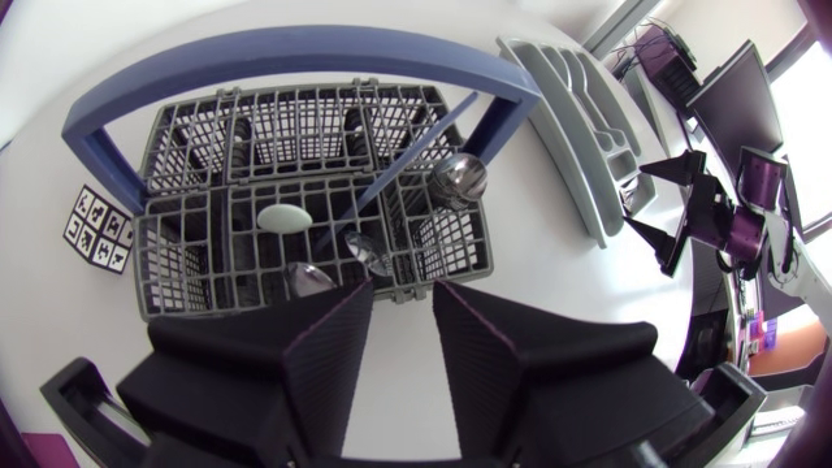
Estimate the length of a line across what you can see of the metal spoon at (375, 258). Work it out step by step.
Real span ≈ 3.1 cm
Opposite edges: (349, 233), (391, 274)
Span in pixels = √((391 − 349)² + (274 − 233)²) = 59 px
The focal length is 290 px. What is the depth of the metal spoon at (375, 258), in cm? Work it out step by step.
Distance = focal length × real span ÷ span in pixels = 290 × 3.1 ÷ 59 = 15.2 cm
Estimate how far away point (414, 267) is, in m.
0.162
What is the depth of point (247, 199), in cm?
14.9
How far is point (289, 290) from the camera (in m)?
0.138
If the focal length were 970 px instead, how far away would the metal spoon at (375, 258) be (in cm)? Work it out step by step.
Distance = focal length × real span ÷ span in pixels = 970 × 3.1 ÷ 59 = 51.0 cm
